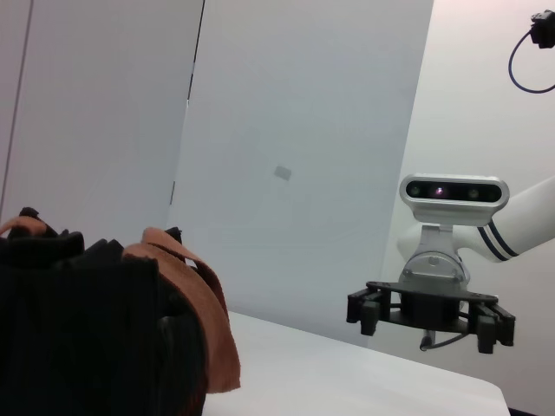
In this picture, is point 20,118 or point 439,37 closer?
point 20,118

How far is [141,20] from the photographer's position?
820mm

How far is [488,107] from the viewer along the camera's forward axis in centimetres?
211.4

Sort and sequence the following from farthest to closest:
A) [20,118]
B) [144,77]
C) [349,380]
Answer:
1. [144,77]
2. [349,380]
3. [20,118]

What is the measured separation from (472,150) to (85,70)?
1.757 m

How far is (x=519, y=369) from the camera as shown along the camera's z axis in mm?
2184

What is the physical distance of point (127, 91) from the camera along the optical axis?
81.8cm

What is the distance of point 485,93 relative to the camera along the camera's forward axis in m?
2.116

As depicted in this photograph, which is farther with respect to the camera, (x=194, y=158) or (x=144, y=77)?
(x=194, y=158)

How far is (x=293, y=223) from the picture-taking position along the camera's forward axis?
964 millimetres

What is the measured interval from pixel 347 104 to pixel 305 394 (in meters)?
0.517

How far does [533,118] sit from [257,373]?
1838mm

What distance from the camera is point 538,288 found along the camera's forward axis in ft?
7.121

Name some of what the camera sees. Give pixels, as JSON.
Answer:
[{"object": "bag", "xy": [79, 329]}]

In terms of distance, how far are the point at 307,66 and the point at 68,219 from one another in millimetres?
491

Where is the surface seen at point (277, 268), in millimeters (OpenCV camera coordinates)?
(10, 106, 970)

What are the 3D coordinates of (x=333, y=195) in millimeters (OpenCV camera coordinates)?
(111, -27, 949)

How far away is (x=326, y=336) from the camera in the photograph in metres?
0.950
